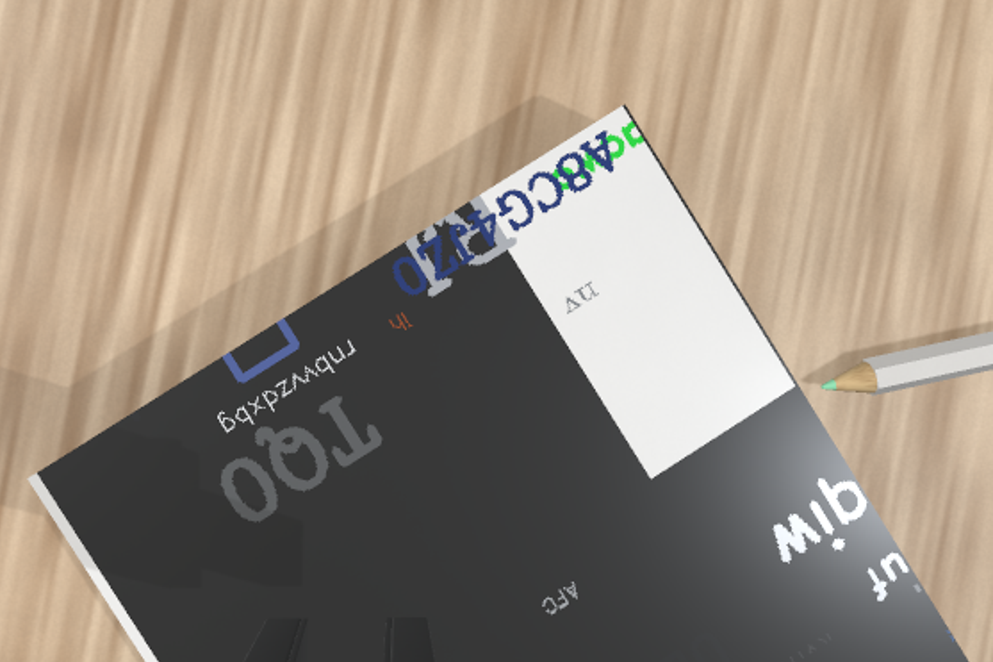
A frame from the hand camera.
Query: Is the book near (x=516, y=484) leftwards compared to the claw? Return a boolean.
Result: false
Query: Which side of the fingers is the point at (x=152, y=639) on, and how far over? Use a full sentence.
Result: I need to move sideways to line up with the point at (x=152, y=639), and the move is 0.042 meters left.
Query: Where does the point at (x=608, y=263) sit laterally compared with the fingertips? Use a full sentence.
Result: The horizontal offset in the image from the tool tip to the point at (x=608, y=263) is 0.053 meters right.
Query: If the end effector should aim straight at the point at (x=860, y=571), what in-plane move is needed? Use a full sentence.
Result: Lining up the fingers on the point at (x=860, y=571) means moving them 0.107 meters right and 0.002 meters up.
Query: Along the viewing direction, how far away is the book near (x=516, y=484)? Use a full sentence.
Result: The depth of the book near (x=516, y=484) is 0.188 meters.
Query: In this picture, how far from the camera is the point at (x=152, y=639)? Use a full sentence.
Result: The picture puts the point at (x=152, y=639) at a depth of 0.185 meters.
